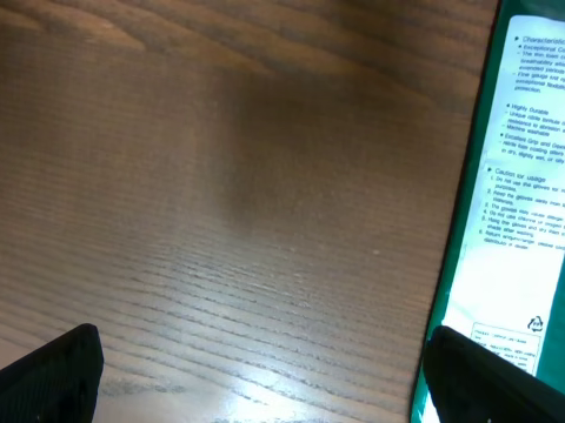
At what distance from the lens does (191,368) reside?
0.210 metres

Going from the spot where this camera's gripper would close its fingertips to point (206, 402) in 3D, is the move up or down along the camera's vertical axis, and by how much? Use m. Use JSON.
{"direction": "down", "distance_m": 0.073}

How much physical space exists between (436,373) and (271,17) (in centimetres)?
18.6

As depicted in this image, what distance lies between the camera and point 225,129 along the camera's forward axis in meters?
0.205

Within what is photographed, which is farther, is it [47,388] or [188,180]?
[188,180]

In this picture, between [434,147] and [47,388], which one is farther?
[434,147]

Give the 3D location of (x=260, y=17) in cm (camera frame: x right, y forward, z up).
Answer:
(-1.2, 20.3, 10.4)

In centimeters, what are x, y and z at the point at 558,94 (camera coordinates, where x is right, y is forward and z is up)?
(13.6, 19.5, 5.8)

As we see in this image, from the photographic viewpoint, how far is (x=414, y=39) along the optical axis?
20.5cm

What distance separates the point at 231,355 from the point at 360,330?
0.072m

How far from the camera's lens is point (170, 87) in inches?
8.02

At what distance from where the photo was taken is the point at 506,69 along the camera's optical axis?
20.0cm

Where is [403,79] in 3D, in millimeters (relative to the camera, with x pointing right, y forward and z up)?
(63, 206, 70)

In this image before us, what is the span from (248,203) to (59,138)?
0.112m

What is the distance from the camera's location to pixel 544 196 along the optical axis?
0.196m

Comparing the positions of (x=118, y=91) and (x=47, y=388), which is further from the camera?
(x=118, y=91)

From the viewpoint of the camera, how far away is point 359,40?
204mm

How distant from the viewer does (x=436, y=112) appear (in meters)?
0.206

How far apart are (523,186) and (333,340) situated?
0.409ft

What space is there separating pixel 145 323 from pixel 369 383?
128mm

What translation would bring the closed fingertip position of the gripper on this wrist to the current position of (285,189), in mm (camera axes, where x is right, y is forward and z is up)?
(8, 112, 46)

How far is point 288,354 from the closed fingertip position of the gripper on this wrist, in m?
0.124

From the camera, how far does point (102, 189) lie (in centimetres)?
20.5

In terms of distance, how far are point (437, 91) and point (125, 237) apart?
186mm

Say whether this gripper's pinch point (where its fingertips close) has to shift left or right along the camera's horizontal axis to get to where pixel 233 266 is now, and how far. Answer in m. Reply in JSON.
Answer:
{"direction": "left", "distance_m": 0.020}
